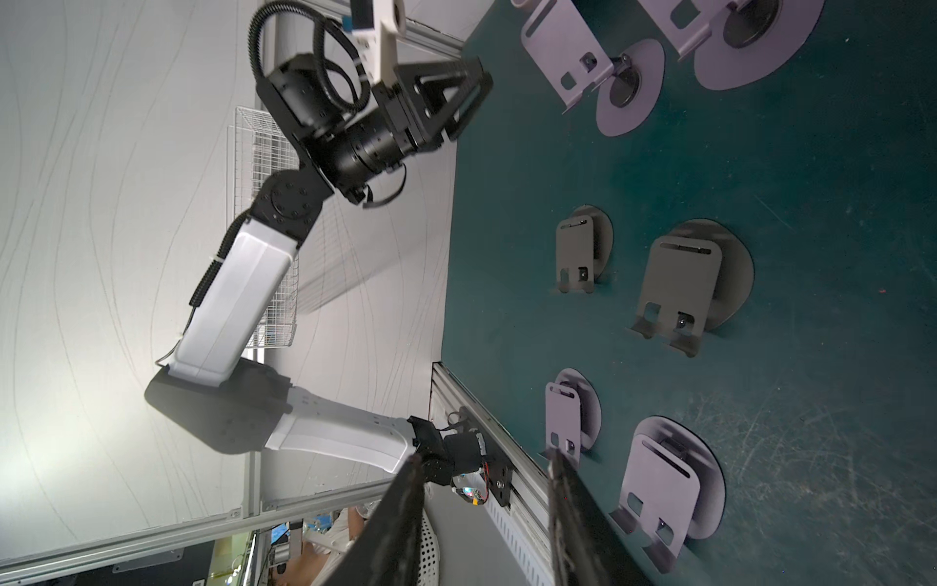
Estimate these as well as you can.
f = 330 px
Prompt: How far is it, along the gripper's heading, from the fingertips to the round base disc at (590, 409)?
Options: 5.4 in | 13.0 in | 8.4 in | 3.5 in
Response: 8.4 in

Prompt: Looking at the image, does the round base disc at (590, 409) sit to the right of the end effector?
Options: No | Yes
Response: Yes

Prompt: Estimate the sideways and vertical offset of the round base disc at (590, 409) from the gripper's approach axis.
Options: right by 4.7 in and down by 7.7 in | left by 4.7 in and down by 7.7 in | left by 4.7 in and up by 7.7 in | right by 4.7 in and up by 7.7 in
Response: right by 4.7 in and down by 7.7 in

